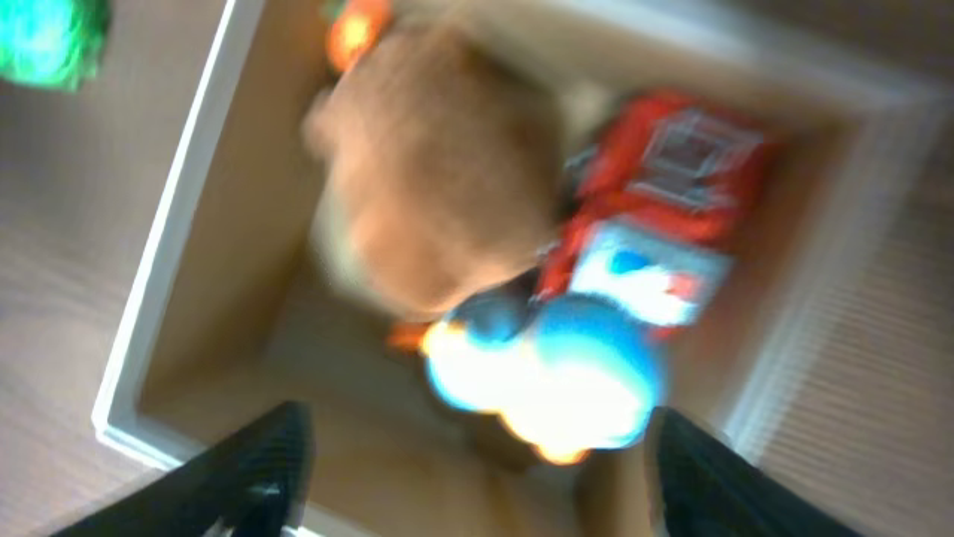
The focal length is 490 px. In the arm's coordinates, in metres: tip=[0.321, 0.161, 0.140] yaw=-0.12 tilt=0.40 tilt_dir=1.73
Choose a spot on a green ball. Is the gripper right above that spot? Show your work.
Green ball: at (51, 29)
Going straight down, the gripper lands at: (501, 344)
Offset right in the picture ≈ -0.224 m
Offset up in the picture ≈ 0.143 m
Picture right, in the arm's axes = (cos(yaw), sin(yaw)) = (cos(-0.12), sin(-0.12)) = (0.993, -0.120)
Picture up, in the arm's axes = (-sin(yaw), cos(yaw)) = (0.120, 0.993)
Move = offset right × picture right + offset up × picture up = -0.224 × (0.993, -0.120) + 0.143 × (0.120, 0.993) = (-0.205, 0.169) m
New position = tip + move = (0.321, 0.161) + (-0.205, 0.169) = (0.116, 0.330) m
Length of the move = √((-0.205)² + 0.169²) = 0.266 m
Lined up (within 0.02 m)? 0.266 ≥ 0.02, so no
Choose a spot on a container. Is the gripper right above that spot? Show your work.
Container: at (240, 336)
Going straight down, the gripper lands at: (501, 344)
Offset right in the picture ≈ -0.122 m
Offset up in the picture ≈ -0.005 m
Picture right, in the arm's axes = (cos(yaw), sin(yaw)) = (cos(-0.12), sin(-0.12)) = (0.993, -0.120)
Picture up, in the arm's axes = (-sin(yaw), cos(yaw)) = (0.120, 0.993)
Move = offset right × picture right + offset up × picture up = -0.122 × (0.993, -0.120) + (-0.005) × (0.120, 0.993) = (-0.122, 0.010) m
New position = tip + move = (0.321, 0.161) + (-0.122, 0.010) = (0.199, 0.171) m
Length of the move = √((-0.122)² + 0.010²) = 0.122 m
Lined up (within 0.02 m)? 0.122 ≥ 0.02, so no
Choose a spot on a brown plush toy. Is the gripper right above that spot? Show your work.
Brown plush toy: at (433, 129)
Going straight down, the gripper lands at: (501, 344)
Offset right in the picture ≈ -0.022 m
Offset up in the picture ≈ 0.078 m
Picture right, in the arm's axes = (cos(yaw), sin(yaw)) = (cos(-0.12), sin(-0.12)) = (0.993, -0.120)
Picture up, in the arm's axes = (-sin(yaw), cos(yaw)) = (0.120, 0.993)
Move = offset right × picture right + offset up × picture up = -0.022 × (0.993, -0.120) + 0.078 × (0.120, 0.993) = (-0.012, 0.080) m
New position = tip + move = (0.321, 0.161) + (-0.012, 0.080) = (0.309, 0.241) m
Length of the move = √((-0.012)² + 0.080²) = 0.081 m
Lined up (within 0.02 m)? 0.081 ≥ 0.02, so no
